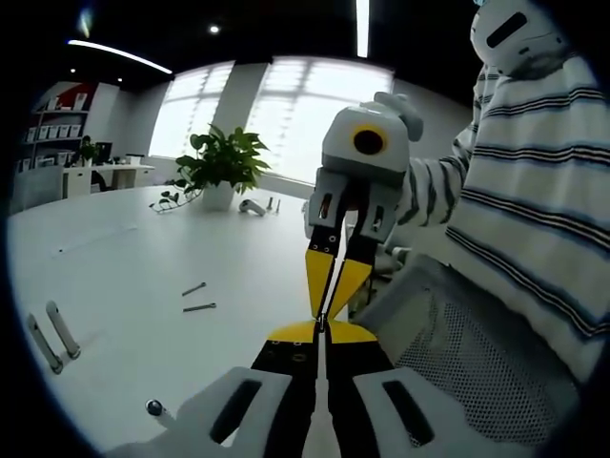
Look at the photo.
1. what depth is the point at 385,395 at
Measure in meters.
Its depth is about 0.045 m.
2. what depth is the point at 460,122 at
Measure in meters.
Its depth is about 1.894 m.
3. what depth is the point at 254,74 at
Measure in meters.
Its depth is about 2.179 m.
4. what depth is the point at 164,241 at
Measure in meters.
Its depth is about 0.380 m.
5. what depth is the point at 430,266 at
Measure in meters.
Its depth is about 0.243 m.
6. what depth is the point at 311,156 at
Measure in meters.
Its depth is about 2.368 m.
